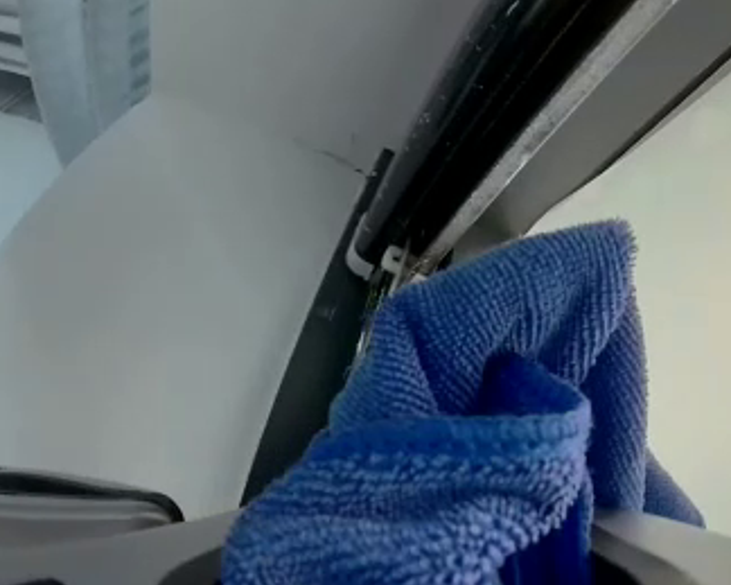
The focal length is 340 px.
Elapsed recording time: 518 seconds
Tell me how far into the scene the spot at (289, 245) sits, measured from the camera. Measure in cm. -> About 28.4 centimetres
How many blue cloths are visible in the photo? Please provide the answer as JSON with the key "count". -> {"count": 1}
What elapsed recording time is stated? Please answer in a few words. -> 518 seconds
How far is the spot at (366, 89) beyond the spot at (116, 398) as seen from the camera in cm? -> About 6.4 centimetres
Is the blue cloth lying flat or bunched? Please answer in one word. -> Bunched
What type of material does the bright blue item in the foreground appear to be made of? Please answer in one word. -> Fabric
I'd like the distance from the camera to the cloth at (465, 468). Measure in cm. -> About 5.3 centimetres
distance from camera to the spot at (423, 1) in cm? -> About 19.0 centimetres
